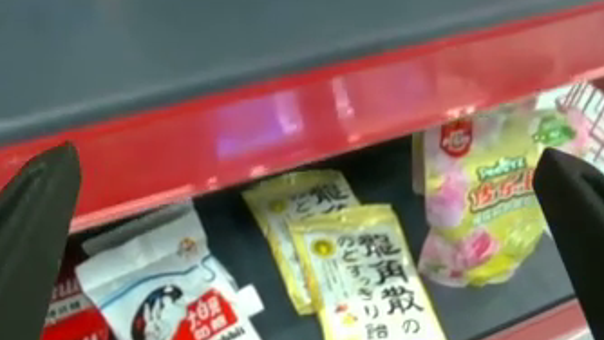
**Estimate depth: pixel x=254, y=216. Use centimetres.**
72.7 cm

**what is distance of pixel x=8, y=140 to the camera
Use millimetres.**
227 mm

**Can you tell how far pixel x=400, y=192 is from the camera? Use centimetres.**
77.0 cm

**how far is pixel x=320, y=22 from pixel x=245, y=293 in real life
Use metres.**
0.393 m

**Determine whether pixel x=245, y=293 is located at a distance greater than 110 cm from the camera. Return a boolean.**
False

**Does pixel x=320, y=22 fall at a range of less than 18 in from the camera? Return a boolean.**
True

